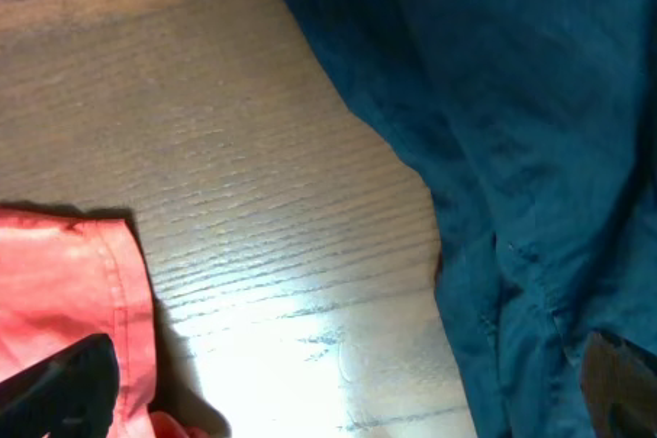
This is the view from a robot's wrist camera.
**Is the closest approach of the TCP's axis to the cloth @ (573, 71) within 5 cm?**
No.

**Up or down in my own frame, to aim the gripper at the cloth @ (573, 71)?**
It's up in the gripper's frame.

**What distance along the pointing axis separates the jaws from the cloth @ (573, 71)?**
The cloth @ (573, 71) is 5.7 in ahead.

